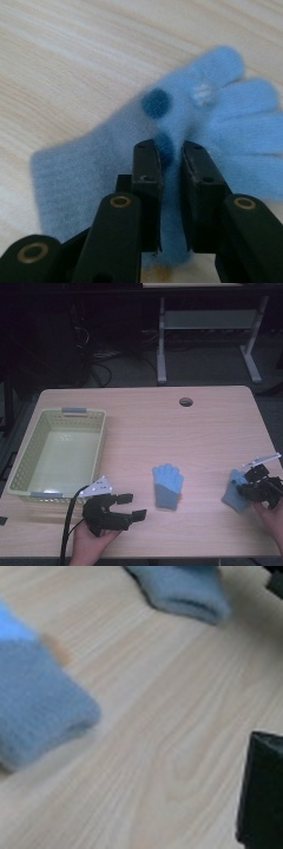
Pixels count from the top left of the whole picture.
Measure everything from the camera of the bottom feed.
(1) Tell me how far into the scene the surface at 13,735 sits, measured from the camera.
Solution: It's 16.7 cm away.
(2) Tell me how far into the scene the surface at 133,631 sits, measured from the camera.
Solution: It's 29.0 cm away.
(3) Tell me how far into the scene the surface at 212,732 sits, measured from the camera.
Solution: It's 26.3 cm away.
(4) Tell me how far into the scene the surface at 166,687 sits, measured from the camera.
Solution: It's 26.9 cm away.
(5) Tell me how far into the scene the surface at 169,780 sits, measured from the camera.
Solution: It's 22.2 cm away.
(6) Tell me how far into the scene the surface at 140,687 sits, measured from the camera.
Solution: It's 25.7 cm away.
